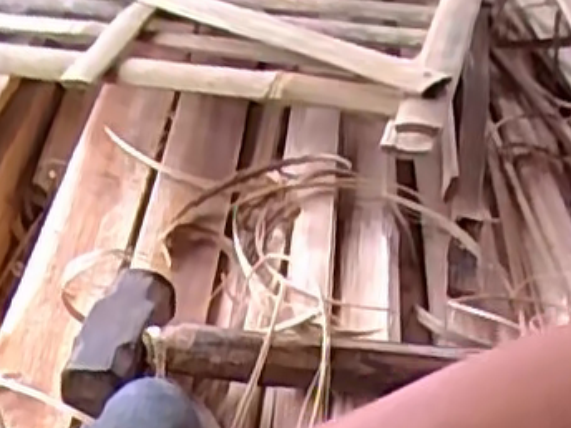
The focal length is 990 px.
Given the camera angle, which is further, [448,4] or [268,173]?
[448,4]

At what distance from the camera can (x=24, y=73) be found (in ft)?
2.206

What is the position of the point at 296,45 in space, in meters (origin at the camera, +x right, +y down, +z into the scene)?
(0.006, -0.107, 0.650)

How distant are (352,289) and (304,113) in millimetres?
158

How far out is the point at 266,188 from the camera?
607mm

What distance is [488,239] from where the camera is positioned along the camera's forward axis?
1.918 feet

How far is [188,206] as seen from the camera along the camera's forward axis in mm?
582

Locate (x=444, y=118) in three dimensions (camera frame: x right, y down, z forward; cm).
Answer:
(9.1, -5.4, 59.1)

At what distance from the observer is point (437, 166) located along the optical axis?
60.2cm

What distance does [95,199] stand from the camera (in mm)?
589

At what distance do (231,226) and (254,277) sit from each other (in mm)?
72

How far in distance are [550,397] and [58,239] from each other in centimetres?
35.7

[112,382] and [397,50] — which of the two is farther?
[397,50]

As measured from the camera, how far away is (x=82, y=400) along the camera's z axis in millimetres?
439

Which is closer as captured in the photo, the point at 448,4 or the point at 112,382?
the point at 112,382

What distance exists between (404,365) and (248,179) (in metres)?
0.201

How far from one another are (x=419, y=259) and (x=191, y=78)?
0.184m

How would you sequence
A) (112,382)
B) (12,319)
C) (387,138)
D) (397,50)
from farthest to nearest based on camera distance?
(397,50) > (387,138) > (12,319) > (112,382)

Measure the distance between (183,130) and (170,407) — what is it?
300mm

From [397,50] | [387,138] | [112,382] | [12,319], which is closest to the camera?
[112,382]

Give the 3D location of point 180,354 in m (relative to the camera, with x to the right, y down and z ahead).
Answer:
(-0.049, 0.065, 0.454)

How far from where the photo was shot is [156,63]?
65.3 cm

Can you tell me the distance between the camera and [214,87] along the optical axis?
2.074ft
